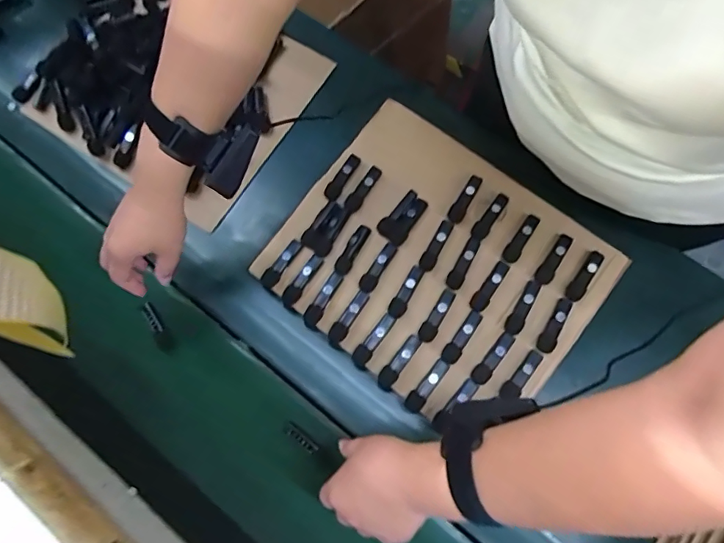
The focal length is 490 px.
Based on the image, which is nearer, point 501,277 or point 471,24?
point 501,277

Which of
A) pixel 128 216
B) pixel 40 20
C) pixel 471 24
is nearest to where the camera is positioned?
pixel 128 216

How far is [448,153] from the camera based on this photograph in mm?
606

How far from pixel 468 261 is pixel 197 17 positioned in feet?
1.19

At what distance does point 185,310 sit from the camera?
1.987ft

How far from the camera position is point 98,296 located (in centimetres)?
69.6

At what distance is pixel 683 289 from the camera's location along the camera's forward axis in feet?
1.82

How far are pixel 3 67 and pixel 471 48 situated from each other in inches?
47.60

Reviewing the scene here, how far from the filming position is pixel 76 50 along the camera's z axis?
64.8cm

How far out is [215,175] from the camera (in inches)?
17.96

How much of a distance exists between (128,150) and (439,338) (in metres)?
0.48

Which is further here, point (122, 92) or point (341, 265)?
point (122, 92)

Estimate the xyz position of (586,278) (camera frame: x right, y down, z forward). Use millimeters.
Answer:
(254, 8, 549)

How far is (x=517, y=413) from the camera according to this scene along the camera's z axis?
387mm

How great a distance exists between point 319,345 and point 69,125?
0.47 meters

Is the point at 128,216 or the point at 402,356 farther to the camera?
the point at 402,356

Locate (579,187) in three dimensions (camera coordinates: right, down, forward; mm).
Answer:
(230, -89, 514)

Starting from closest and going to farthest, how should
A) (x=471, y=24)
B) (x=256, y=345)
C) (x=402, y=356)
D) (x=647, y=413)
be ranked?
(x=647, y=413) < (x=402, y=356) < (x=256, y=345) < (x=471, y=24)

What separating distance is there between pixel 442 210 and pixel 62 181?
0.56 metres

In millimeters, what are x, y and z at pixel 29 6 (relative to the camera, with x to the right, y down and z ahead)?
(-512, -409, 749)

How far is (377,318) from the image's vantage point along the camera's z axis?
559mm

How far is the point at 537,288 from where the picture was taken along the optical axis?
55.2cm
